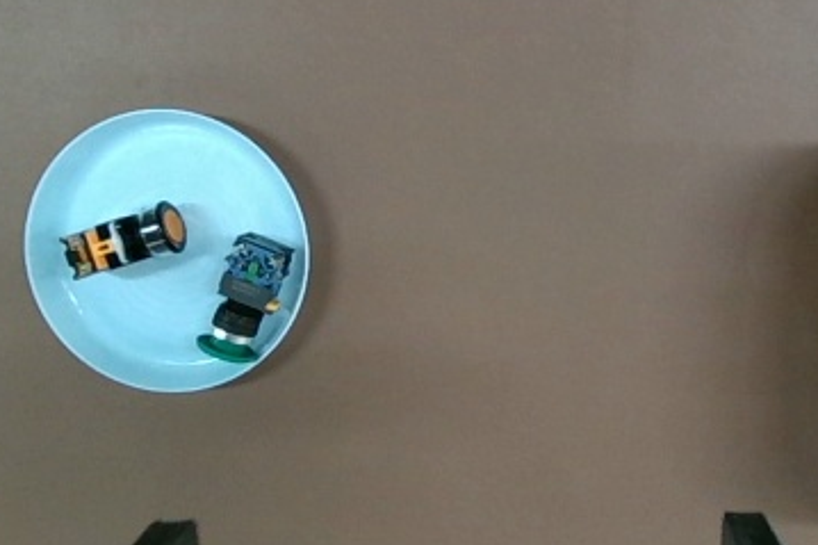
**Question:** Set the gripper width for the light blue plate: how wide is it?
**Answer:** 7.3 inches

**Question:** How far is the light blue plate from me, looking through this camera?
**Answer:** 23.3 inches

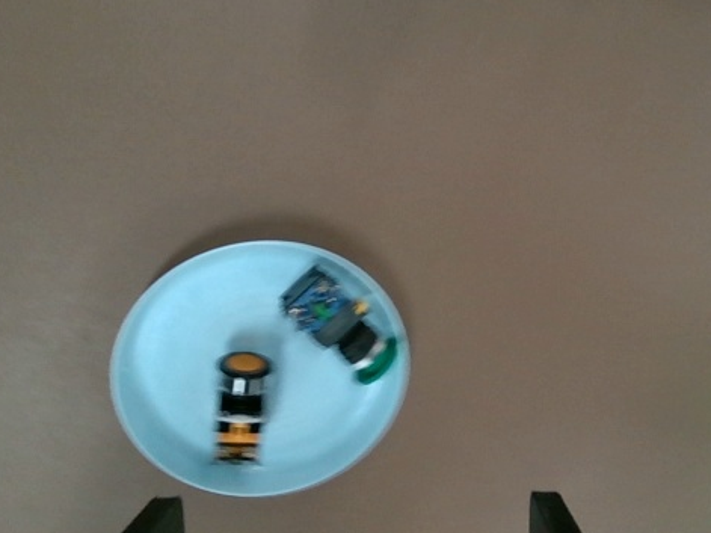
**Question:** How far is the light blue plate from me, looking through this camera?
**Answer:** 14.6 inches

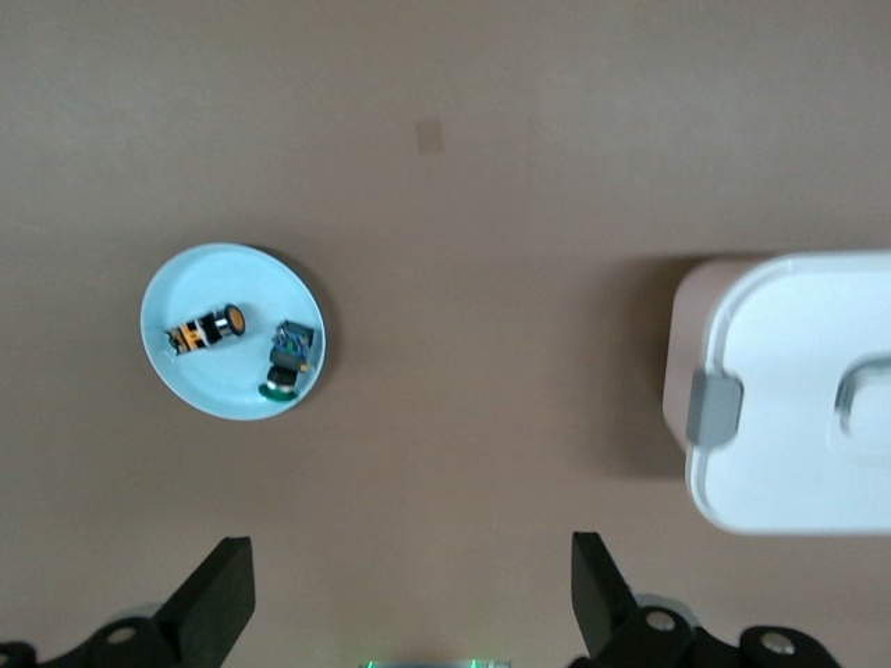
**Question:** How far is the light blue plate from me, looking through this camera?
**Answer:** 22.7 inches

